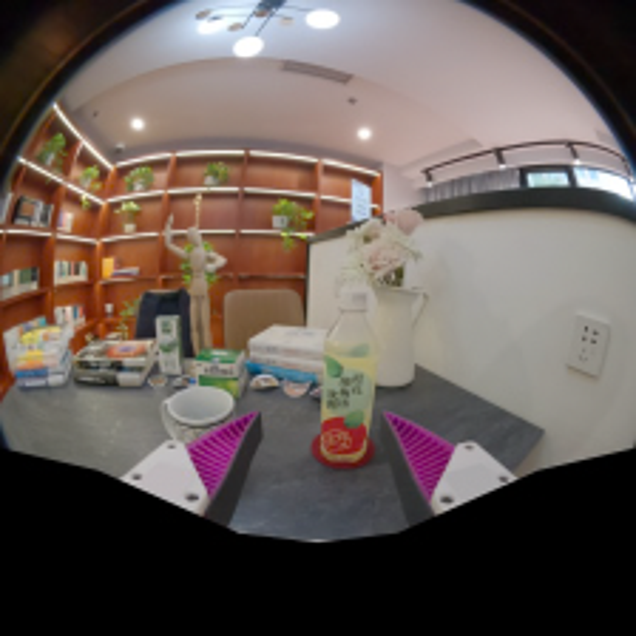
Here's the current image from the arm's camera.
Which is farther away in this picture, the point at (276, 114) or the point at (316, 134)?
The point at (316, 134)
Need depth of the point at (140, 211) from the camera. Report lengths in m.
1.9 m
I need the actual distance from the point at (140, 211) to the cluttered grey table at pixel (285, 469), not the on-screen one. Report lengths in m.
2.8 m
I want to know how far the point at (154, 143) is from the camera. Report lengths in m.
1.7 m
The point at (299, 117) further away than the cluttered grey table at pixel (285, 469)? (Y/N)
Y
